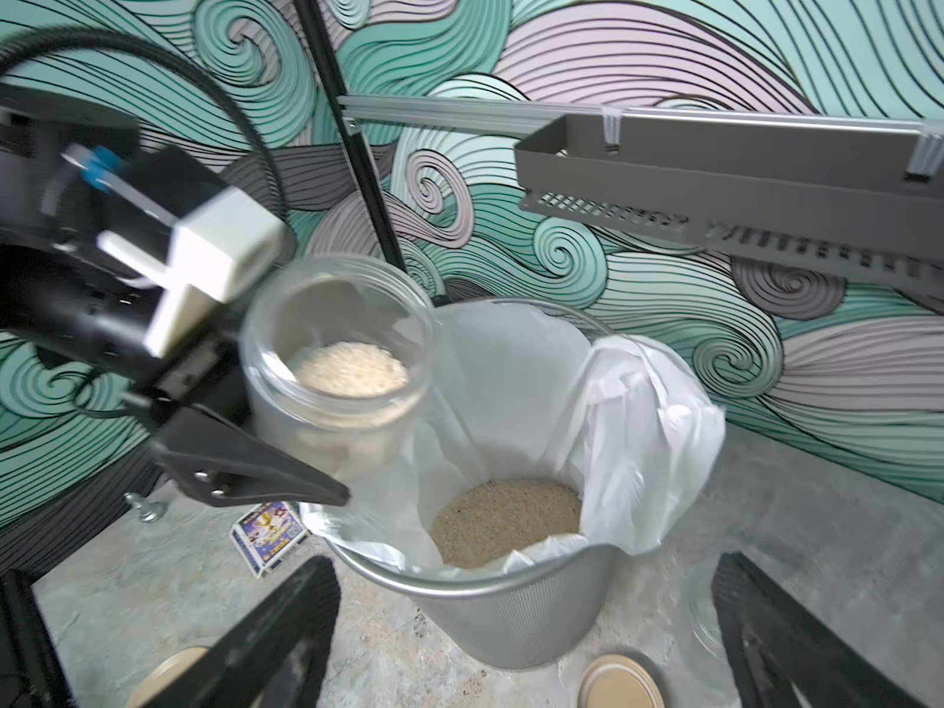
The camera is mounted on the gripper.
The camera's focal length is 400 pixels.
Could you estimate how far the tan lid located at (618, 684) is from the fingertips of the gripper?
Approximately 41.6 centimeters.
